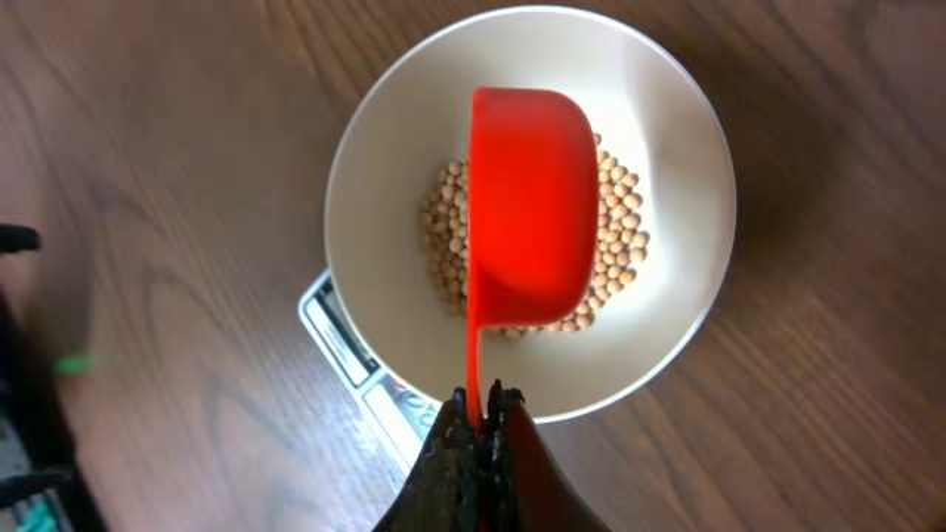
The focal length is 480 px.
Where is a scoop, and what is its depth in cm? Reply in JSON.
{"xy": [534, 163], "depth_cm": 9.0}
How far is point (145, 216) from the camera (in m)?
0.395
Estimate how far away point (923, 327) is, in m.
0.227
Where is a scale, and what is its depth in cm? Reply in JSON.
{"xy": [399, 411], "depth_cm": 29.5}
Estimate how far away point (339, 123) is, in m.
0.335
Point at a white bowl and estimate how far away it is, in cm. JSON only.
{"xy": [559, 49], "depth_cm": 20.6}
